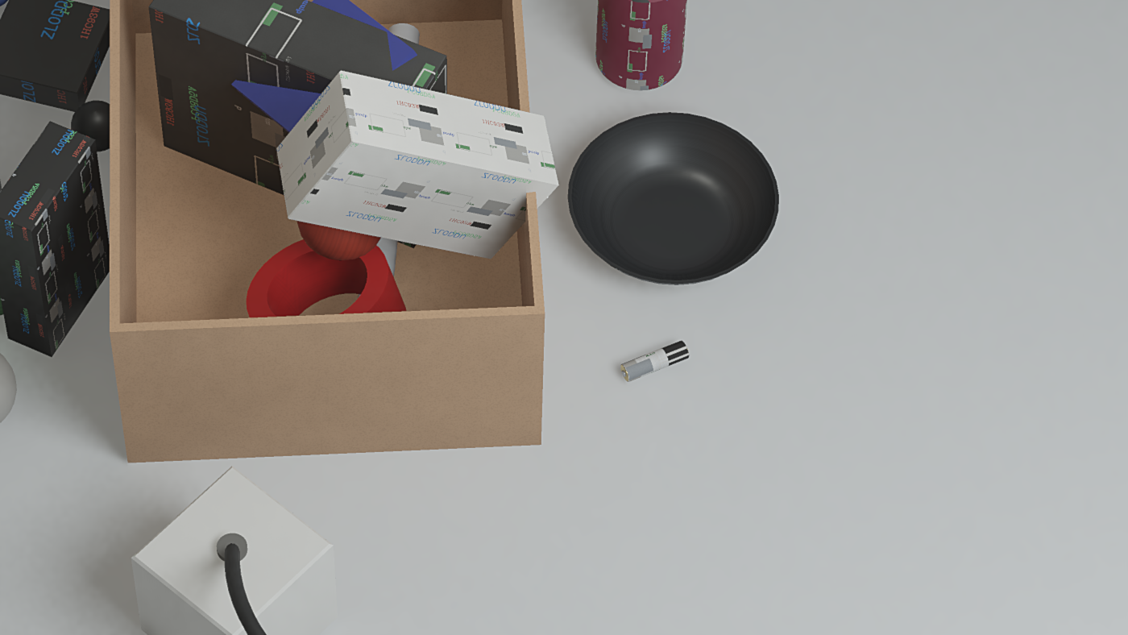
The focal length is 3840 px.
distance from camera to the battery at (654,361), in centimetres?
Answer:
The z-distance from the camera to the battery at (654,361) is 283cm.
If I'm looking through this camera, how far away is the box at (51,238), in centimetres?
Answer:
Looking through the camera, the box at (51,238) is about 274cm away.
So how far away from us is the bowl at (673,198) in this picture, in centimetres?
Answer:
Measured from the camera, the bowl at (673,198) is 292cm away.
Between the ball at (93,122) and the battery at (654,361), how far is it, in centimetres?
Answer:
As the crow flies, the battery at (654,361) to the ball at (93,122) is 47cm.
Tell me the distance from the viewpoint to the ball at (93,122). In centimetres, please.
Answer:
The camera is separated from the ball at (93,122) by 291cm.
